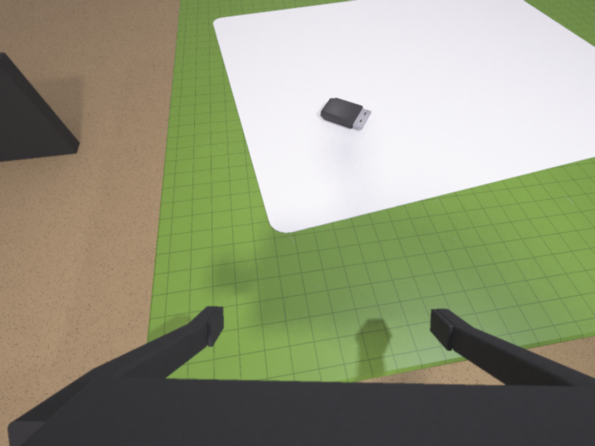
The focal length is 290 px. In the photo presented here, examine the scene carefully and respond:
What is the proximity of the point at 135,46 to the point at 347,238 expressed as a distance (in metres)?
1.938

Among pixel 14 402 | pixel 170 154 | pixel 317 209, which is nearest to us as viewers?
pixel 317 209

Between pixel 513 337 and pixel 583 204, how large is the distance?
14.0 cm

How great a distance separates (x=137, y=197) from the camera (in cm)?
106.9

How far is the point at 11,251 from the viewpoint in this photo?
953 mm

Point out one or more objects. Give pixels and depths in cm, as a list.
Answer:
- plug [345, 113]: 27.8 cm

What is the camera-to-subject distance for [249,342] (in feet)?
0.589

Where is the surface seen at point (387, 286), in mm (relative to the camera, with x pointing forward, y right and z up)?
(199, 61, -43)

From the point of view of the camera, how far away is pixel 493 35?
372mm

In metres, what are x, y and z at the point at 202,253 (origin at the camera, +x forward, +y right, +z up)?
(0.211, -0.068, -0.022)

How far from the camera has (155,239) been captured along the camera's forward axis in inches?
38.59

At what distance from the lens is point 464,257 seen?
21.1cm

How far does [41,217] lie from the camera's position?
3.353ft

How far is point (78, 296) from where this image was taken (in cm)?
87.7

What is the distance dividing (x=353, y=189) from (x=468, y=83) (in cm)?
20.4

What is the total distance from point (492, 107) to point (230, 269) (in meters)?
0.303

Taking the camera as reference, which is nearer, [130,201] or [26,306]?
[26,306]

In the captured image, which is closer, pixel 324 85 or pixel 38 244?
pixel 324 85
